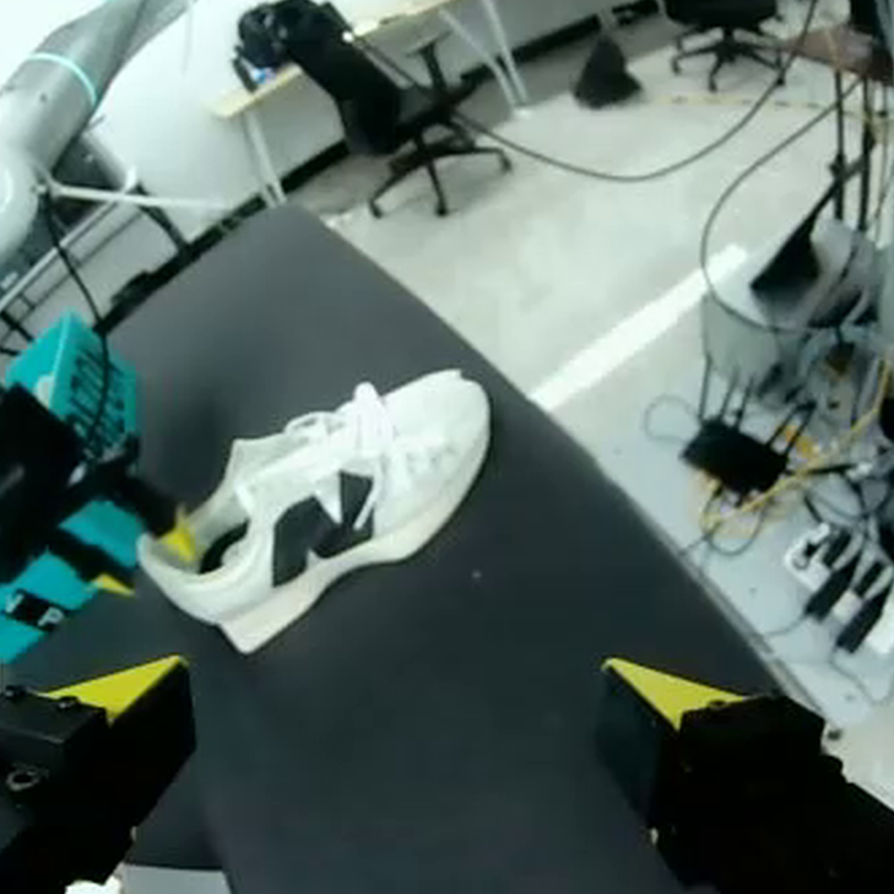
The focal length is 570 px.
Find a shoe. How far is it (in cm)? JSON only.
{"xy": [321, 502], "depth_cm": 39.6}
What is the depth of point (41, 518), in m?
0.288
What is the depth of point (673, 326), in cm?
139.6
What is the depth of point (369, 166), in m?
2.894
